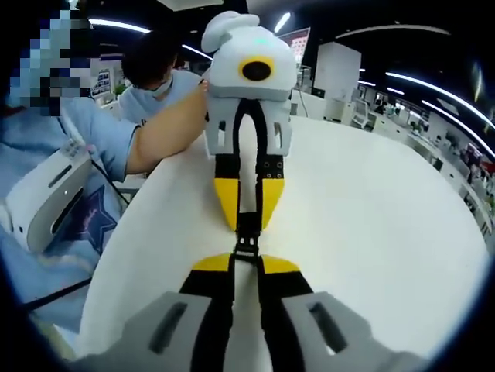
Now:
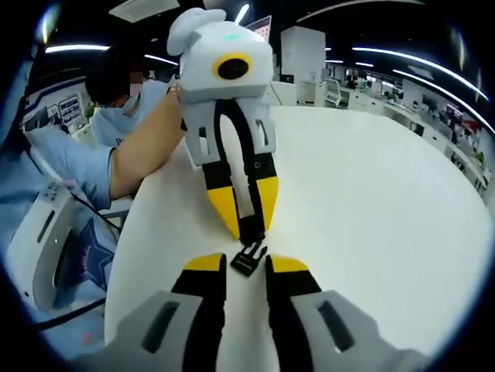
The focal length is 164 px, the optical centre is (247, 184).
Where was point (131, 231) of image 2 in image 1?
[138, 207]
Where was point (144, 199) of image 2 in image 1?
[157, 179]
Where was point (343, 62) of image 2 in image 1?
[375, 85]
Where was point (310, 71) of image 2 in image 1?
[341, 89]
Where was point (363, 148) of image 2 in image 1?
[376, 172]
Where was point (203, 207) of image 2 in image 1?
[210, 196]
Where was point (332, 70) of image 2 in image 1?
[364, 92]
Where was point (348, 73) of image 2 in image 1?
[378, 97]
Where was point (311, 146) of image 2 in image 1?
[326, 160]
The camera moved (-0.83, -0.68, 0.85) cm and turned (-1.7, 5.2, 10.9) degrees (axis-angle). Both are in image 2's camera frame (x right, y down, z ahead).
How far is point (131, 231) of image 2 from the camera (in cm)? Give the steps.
Match in image 1: (138, 207)
Lens distortion: too large to triangulate
Depth ≈ 14.4 cm
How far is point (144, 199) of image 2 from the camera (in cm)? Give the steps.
Match in image 1: (157, 179)
Lens distortion: too large to triangulate
Depth ≈ 18.5 cm
